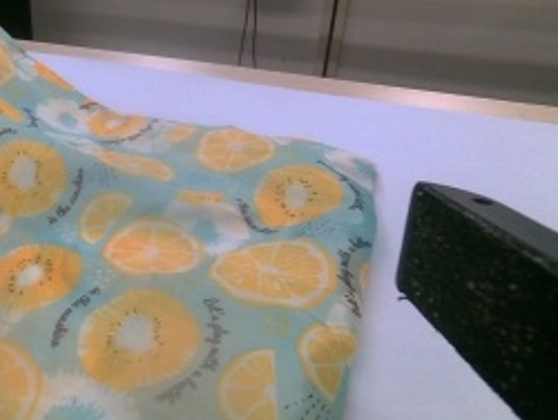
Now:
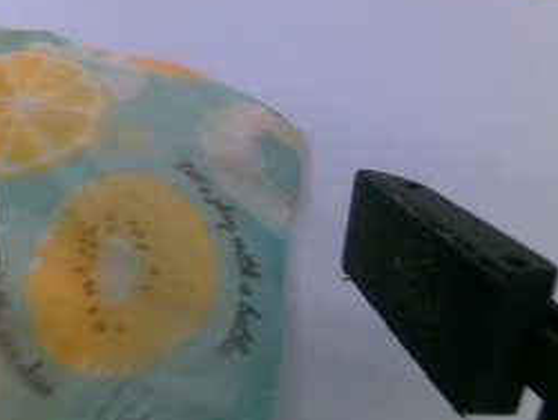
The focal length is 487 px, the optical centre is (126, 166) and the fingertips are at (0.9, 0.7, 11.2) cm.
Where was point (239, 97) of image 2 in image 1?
[338, 148]
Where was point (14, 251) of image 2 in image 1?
[243, 195]
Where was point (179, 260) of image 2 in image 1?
[325, 188]
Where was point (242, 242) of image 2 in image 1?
[352, 185]
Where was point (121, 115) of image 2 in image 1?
[284, 149]
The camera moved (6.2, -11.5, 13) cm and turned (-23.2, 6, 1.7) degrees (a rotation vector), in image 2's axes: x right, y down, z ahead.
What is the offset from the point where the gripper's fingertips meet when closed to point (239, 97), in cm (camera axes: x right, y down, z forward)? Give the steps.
Match in image 1: (338, 148)
Lens distortion: small
Without the rotation = (338, 148) rotated by (23.2, -6, -1.7) degrees = (294, -65)
Shift in y = -65 - 97 = -162 px
Pixels from centre = -65 - 166 = -231 px
Depth = (focal length * move down - pixels from centre * move ahead) / shift = (487 * (-11.5) - (-231) * 13) / (-162) = (-5600.5 - (-3003)) / (-162) = -2597.5 / (-162) = 16.0 cm
Right of the camera = (x - centre x) * depth / focal length = (239 - 126) * 16.0 / 487 = 3.7 cm
Down from the camera = (y - centre y) * depth / focal length = (97 - 166) * 16.0 / 487 = -2.3 cm
Offset = (right, down, depth) - fingertips = (3.7, -2.3, 16.0) - (0.9, 0.7, 11.2) = (2.8, -3.0, 4.8) cm
Between the fingers? no
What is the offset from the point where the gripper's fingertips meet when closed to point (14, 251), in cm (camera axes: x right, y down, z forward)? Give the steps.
Match in image 1: (243, 195)
Lens distortion: small
Without the rotation = (243, 195) rotated by (23.2, -6, -1.7) degrees = (193, -11)
Shift in y = -11 - 251 = -262 px
Pixels from centre = -11 - 166 = -177 px
Depth = (focal length * move down - pixels from centre * move ahead) / shift = (487 * (-11.5) - (-177) * 13) / (-262) = (-5600.5 - (-2301)) / (-262) = -3299.5 / (-262) = 12.6 cm
Right of the camera = (x - centre x) * depth / focal length = (14 - 126) * 12.6 / 487 = -2.9 cm
Down from the camera = (y - centre y) * depth / focal length = (251 - 166) * 12.6 / 487 = 2.2 cm
Offset = (right, down, depth) - fingertips = (-2.9, 2.2, 12.6) - (0.9, 0.7, 11.2) = (-3.8, 1.5, 1.4) cm
Between the fingers? no
